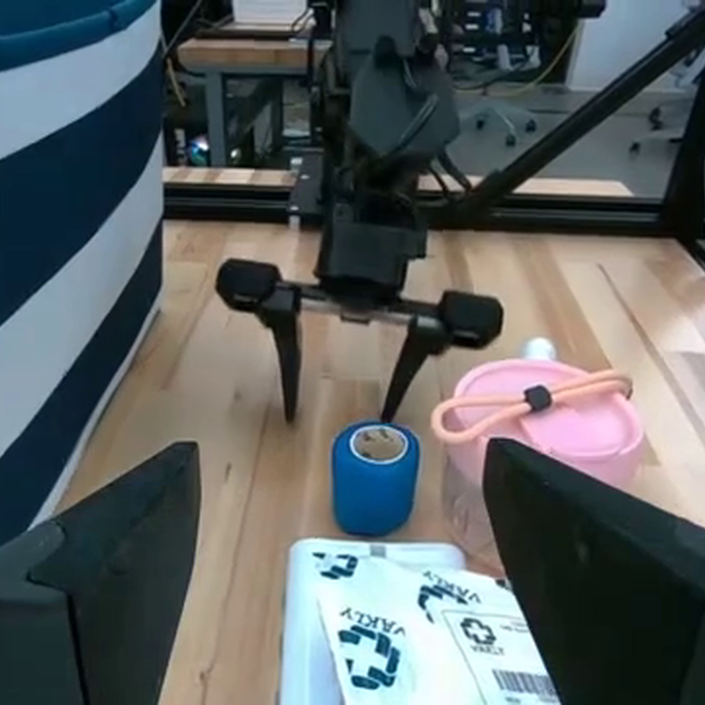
Is the strip of image to the left of the pink container @ [588, 431] wider than the strip to its right?

Yes.

Measuring x from the photo's centre, increasing to the left, is the pink container @ [588, 431]'s horizontal error negative or positive?

Negative.

